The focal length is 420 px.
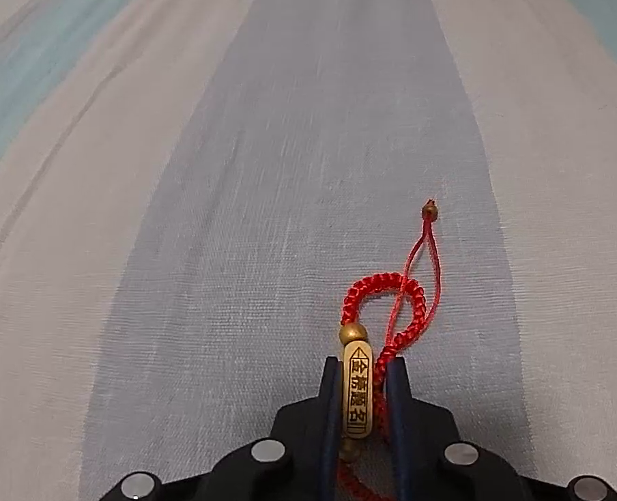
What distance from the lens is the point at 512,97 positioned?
20.2 centimetres

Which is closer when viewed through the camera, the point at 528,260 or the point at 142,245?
the point at 528,260

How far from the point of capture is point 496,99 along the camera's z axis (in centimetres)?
20.2

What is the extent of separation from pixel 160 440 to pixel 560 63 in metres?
0.30

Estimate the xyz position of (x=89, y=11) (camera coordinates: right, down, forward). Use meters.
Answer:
(-0.246, -0.255, 0.356)

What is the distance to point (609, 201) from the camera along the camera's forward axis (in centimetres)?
15.5

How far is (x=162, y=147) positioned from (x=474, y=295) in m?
0.16

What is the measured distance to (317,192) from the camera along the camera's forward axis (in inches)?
6.75

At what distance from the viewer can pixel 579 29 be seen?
25.9cm

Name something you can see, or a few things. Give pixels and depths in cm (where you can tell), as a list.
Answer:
- red cord bracelet [390,303]
- engraved gold tube charm [359,398]: 11.1 cm

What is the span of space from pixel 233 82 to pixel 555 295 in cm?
20.1

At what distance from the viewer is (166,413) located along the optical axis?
12.5cm

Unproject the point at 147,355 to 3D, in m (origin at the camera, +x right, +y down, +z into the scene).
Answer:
(-0.057, 0.036, 0.138)

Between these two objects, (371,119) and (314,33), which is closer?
(371,119)

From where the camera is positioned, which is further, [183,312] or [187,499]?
[183,312]

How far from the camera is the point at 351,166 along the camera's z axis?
0.586 ft

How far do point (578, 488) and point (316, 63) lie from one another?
24.1cm

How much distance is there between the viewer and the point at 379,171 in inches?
6.90
